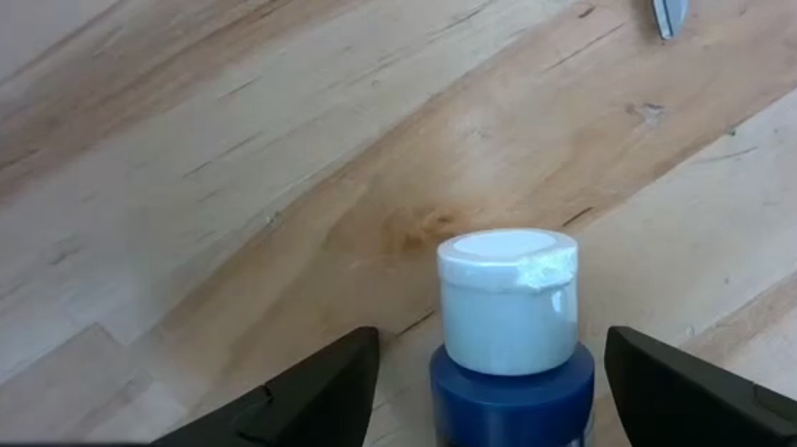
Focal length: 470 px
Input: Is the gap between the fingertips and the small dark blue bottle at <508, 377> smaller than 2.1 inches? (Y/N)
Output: Y.
